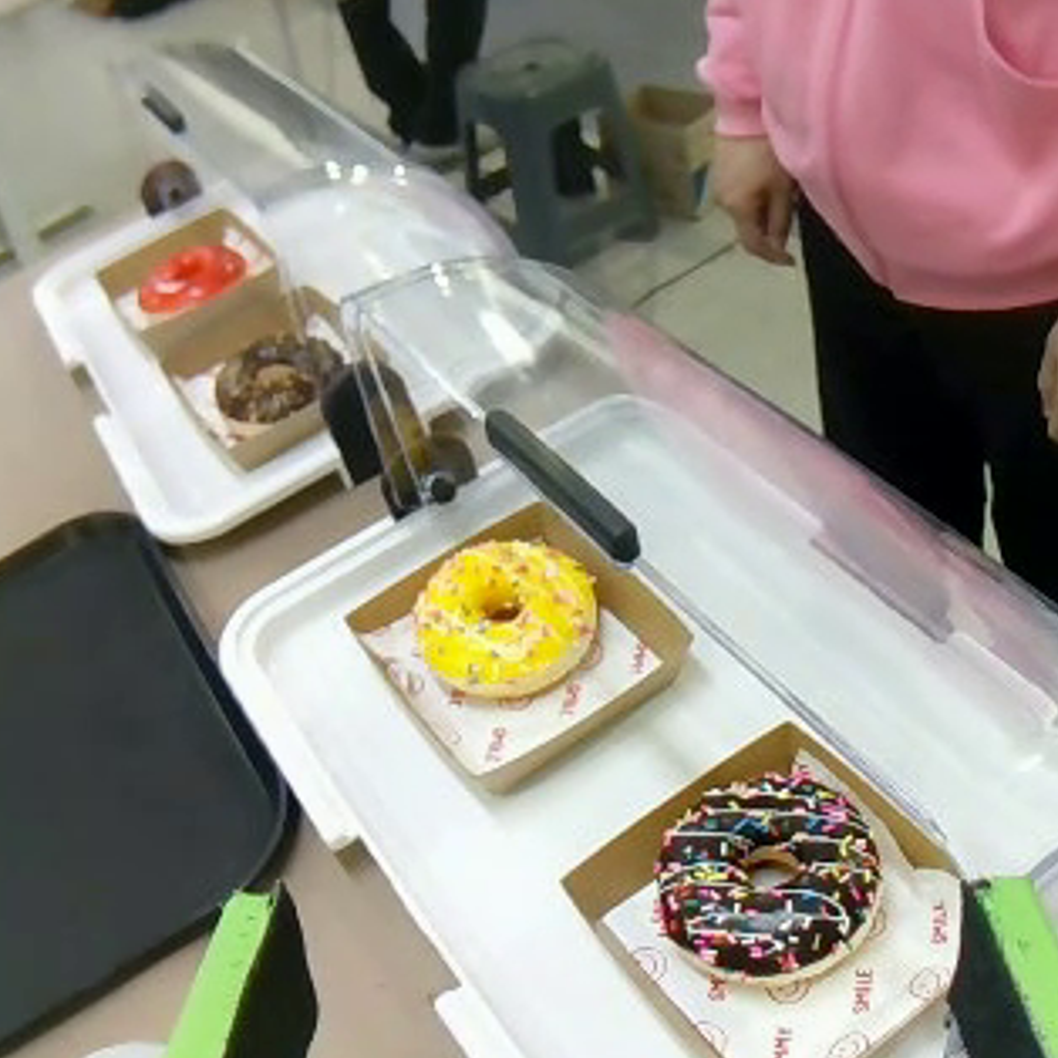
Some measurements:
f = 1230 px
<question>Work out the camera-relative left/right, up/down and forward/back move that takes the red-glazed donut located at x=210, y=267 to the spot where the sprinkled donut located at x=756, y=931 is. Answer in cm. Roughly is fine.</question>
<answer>right 42, down 38, back 47</answer>
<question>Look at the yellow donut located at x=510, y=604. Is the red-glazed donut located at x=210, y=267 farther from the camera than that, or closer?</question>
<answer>farther</answer>
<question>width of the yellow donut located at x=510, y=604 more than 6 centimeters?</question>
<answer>yes</answer>
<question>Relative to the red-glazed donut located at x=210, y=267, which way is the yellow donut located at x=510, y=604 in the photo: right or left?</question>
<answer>right</answer>
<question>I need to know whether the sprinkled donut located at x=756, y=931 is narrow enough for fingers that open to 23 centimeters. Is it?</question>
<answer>yes</answer>
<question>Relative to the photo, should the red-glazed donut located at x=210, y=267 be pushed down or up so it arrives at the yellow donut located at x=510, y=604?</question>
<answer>down</answer>
